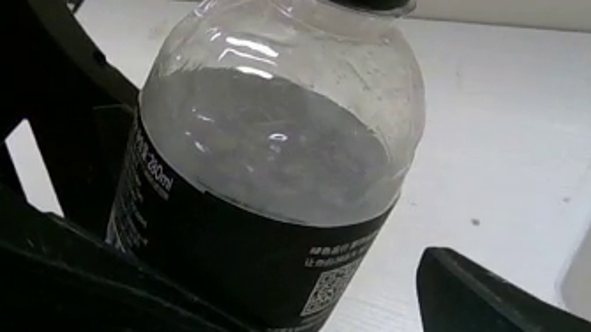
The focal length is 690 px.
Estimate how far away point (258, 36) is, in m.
0.135
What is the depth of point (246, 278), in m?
0.148
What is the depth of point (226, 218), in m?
0.141
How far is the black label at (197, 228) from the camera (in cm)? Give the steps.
Actual size ≈ 5.7 cm
Endpoints: (117, 198), (347, 284)
Size in pixels = √((347 − 117)² + (284 − 198)²) = 246 px
Distance = focal length × actual size ÷ size in pixels = 690 × 5.7 ÷ 246 = 16.0 cm
